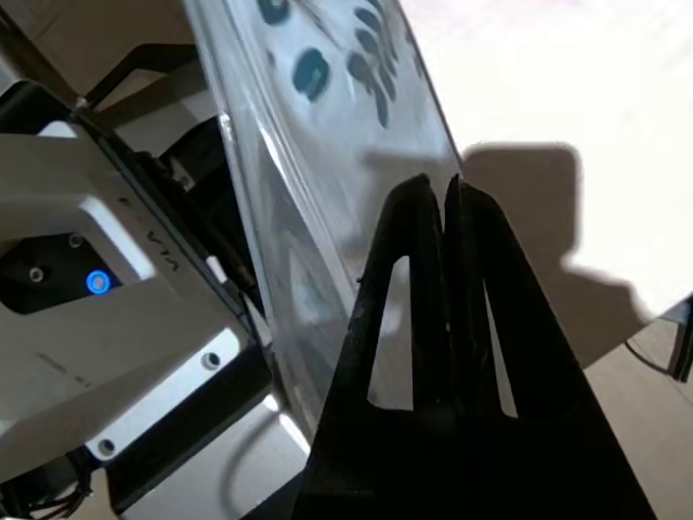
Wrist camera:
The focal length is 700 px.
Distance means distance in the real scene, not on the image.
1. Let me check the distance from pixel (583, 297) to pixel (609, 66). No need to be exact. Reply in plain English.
Best guess: 10 centimeters.
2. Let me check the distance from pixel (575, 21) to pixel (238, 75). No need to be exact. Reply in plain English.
Best guess: 20 centimeters.
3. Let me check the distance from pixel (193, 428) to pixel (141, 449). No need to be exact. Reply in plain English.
Best guess: 4 centimeters.
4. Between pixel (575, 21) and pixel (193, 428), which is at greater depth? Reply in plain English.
Pixel (193, 428), it's more distant.
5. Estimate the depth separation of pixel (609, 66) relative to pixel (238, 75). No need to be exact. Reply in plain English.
Roughly 15 centimeters farther from the camera.
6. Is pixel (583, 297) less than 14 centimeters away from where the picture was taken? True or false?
False
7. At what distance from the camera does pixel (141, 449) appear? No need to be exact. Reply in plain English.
Roughly 47 centimeters from the viewpoint.
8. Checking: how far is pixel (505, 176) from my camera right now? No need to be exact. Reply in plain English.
Its depth is about 31 centimeters.
